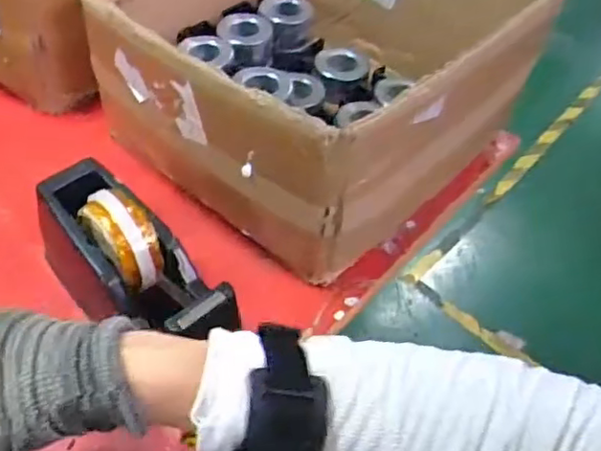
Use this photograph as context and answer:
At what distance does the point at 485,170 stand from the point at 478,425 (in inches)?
15.89

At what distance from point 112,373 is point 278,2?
531 mm

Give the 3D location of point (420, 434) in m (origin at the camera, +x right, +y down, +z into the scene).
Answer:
(0.050, 0.090, 0.284)

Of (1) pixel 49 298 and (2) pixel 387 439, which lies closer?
(2) pixel 387 439

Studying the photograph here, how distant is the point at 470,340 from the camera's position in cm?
153.9

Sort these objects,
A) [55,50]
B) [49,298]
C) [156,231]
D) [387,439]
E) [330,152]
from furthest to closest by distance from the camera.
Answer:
[55,50] > [49,298] > [156,231] > [330,152] > [387,439]

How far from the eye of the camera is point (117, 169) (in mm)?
598

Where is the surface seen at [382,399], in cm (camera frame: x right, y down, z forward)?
(3.5, 7.7, 28.8)

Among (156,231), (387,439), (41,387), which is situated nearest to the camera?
(41,387)

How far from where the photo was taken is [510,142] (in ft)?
2.224

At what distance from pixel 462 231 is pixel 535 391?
1299 millimetres

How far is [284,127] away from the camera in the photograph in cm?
41.9

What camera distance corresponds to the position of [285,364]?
286 mm

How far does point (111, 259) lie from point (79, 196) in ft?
0.211

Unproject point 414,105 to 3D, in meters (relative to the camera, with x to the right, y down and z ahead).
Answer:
(0.077, -0.083, 0.439)

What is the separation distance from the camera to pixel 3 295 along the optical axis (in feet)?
1.682

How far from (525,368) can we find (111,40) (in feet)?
1.313

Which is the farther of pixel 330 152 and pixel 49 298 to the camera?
pixel 49 298

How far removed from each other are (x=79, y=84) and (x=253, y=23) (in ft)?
0.660

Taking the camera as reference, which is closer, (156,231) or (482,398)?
(482,398)

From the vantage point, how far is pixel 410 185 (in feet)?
1.715

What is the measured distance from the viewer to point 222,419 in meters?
0.276

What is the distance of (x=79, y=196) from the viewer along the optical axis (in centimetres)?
45.8
